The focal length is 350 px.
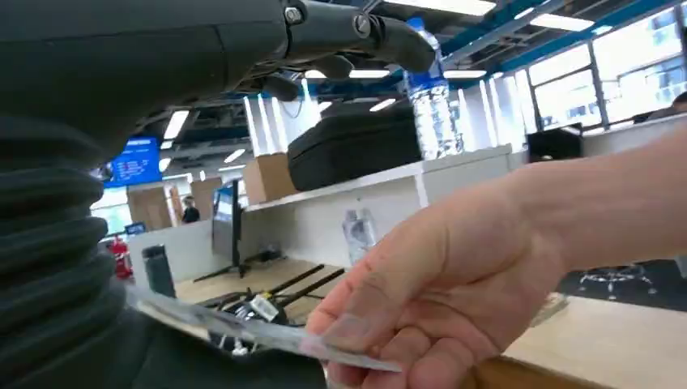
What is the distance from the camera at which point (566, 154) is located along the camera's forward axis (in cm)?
233.5

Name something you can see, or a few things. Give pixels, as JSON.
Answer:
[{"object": "thin pale card", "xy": [242, 328]}]

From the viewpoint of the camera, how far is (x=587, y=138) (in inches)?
89.70

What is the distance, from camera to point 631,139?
2089 mm
